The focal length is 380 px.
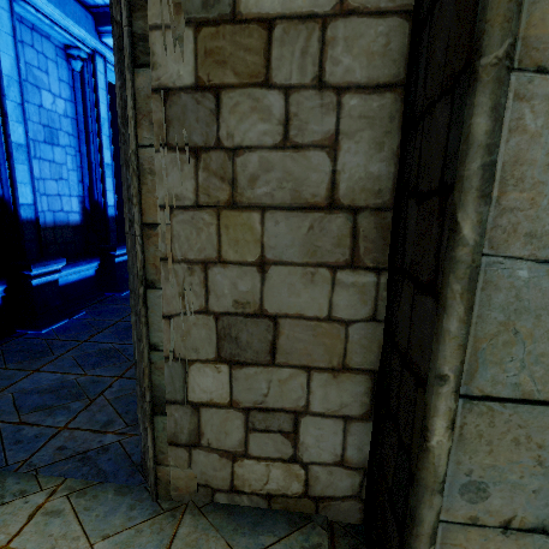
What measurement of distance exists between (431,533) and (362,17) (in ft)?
8.03

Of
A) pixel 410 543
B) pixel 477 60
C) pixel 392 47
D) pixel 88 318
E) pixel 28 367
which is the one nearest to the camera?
pixel 477 60

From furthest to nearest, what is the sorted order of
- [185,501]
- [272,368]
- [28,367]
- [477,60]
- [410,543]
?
[28,367], [185,501], [272,368], [410,543], [477,60]

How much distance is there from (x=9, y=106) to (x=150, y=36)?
18.7 ft

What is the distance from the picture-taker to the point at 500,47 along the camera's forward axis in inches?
46.3

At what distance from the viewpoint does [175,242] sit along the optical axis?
2438 millimetres

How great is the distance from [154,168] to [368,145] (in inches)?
50.0

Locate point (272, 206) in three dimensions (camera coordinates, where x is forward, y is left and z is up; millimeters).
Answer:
(2362, 24, 403)

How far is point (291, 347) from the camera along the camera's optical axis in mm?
2499

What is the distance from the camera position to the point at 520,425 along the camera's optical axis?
54.3 inches

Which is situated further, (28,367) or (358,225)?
(28,367)

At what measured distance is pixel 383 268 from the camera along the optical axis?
2.37m

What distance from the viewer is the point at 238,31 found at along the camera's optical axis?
7.31ft

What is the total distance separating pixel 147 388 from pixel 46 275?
214 inches

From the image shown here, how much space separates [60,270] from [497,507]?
7.76 meters

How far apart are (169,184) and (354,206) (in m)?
1.13

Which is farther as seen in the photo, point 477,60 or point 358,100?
point 358,100

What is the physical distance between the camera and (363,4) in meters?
2.16

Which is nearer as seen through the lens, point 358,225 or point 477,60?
point 477,60

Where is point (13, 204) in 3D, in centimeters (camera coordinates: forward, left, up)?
(646, 452, 119)

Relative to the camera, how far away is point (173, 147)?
2.35 m

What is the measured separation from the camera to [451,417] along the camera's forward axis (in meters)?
1.36

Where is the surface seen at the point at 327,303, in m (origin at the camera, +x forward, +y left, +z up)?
(2.44, -0.32, -0.19)
